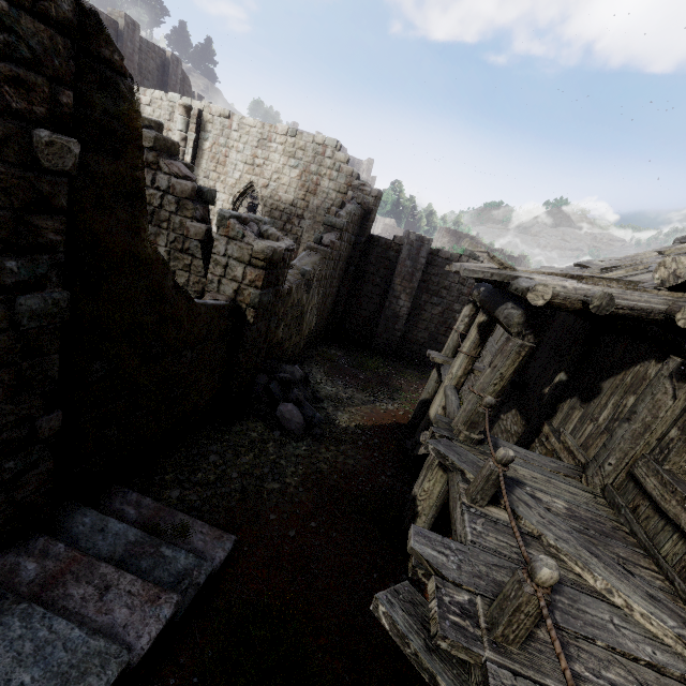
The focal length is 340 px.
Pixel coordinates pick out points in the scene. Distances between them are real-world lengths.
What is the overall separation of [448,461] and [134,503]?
493 centimetres

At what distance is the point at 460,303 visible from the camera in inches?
722

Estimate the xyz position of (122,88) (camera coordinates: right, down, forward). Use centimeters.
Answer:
(-237, -274, 369)

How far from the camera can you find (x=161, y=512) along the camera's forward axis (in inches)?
214

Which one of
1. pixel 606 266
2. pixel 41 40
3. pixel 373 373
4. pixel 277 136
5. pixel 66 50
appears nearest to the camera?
pixel 41 40

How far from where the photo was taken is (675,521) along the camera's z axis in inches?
155

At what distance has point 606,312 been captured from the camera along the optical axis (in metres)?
4.51

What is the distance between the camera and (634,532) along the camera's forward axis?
4.42m

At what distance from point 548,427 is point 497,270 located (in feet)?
12.2

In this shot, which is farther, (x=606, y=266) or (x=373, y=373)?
(x=373, y=373)

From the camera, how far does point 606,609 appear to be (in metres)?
3.18

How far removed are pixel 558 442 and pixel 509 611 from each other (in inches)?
199

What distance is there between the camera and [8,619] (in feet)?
10.2

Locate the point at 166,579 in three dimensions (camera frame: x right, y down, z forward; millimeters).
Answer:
(-2211, 2964, 4301)

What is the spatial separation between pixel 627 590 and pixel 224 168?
20.0 metres

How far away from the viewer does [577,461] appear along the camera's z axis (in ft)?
19.4

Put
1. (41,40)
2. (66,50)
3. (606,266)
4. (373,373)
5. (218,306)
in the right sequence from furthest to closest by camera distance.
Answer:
(373,373) > (606,266) > (218,306) > (66,50) > (41,40)

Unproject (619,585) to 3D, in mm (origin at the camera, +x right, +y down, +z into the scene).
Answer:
(2695, 2371, 3350)

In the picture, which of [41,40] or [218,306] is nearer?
[41,40]

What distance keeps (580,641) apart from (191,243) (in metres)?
9.08

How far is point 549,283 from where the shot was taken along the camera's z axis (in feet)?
16.4

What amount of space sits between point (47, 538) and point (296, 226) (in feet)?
50.6

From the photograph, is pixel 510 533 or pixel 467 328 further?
pixel 467 328
